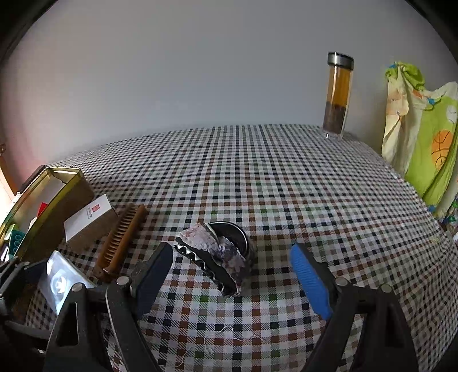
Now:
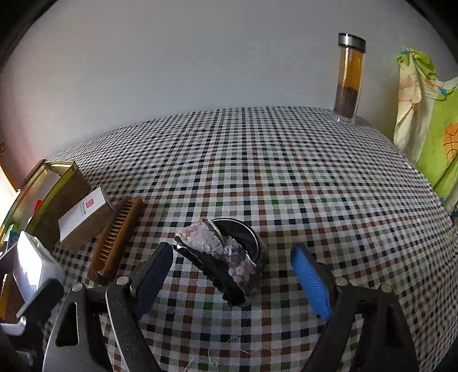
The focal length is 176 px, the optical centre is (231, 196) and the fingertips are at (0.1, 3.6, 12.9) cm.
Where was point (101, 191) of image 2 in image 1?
[107, 198]
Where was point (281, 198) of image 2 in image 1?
[269, 208]
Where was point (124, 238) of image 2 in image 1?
[128, 240]
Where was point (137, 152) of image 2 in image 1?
[138, 164]
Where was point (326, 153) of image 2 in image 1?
[312, 167]
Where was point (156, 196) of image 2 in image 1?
[157, 204]
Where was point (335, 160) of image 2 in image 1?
[321, 173]
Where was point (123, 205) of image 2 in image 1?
[128, 212]
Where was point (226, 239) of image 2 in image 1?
[220, 239]
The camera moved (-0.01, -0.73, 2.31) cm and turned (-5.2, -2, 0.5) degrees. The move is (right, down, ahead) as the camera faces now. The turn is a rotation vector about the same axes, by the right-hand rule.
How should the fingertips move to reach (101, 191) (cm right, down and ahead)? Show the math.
In image 1: (107, 198)
Lens distortion: too large to triangulate
Depth ≈ 15.9 cm
Right of the camera ≈ -14.6 cm
Down from the camera ≈ -0.6 cm
Offset = (right, down, depth) − fingertips = (-14.6, -0.6, 15.9) − (0.1, 3.6, 12.9) = (-14.7, -4.2, 3.0) cm
Between the fingers? no
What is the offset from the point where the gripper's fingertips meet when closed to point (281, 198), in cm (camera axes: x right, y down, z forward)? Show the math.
In image 1: (269, 208)
Lens distortion: small
Without the rotation = (269, 208) rotated by (5.2, 2, -0.5) degrees = (275, 192)
Parallax in x = 275 − 281 = -6 px, too small to triangulate
Depth ≈ 17.1 cm
Right of the camera = (x − centre x) × depth / focal length = (281 − 231) × 17.1 / 176 = 4.9 cm
Down from the camera = (y − centre y) × depth / focal length = (198 − 196) × 17.1 / 176 = 0.2 cm
Offset = (right, down, depth) − fingertips = (4.9, 0.2, 17.1) − (0.1, 3.6, 12.9) = (4.8, -3.4, 4.2) cm
Between the fingers? no
